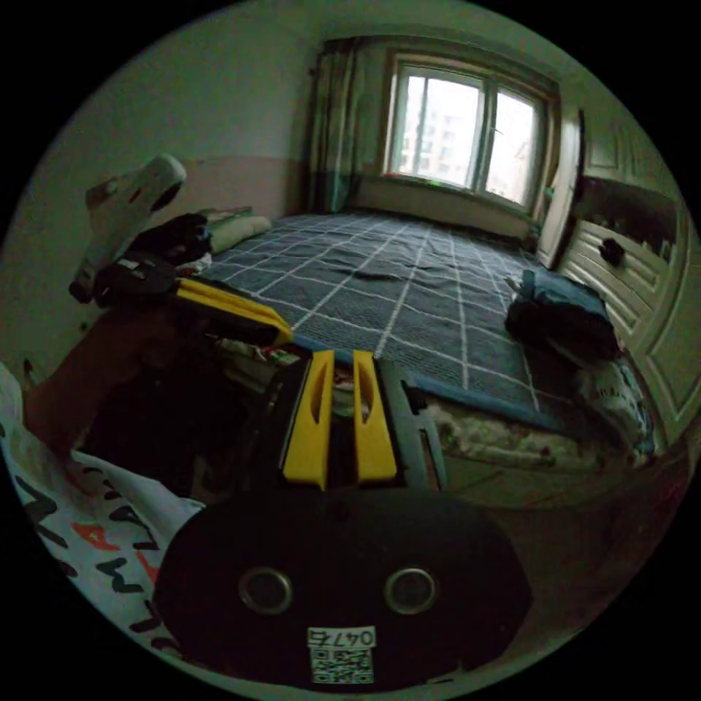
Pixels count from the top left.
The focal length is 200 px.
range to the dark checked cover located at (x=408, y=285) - 74.5 centimeters.
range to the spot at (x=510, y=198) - 155.5 centimeters.
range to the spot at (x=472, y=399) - 38.0 centimeters.
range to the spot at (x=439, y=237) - 149.6 centimeters.
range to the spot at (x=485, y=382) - 42.2 centimeters.
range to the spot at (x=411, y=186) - 180.1 centimeters.
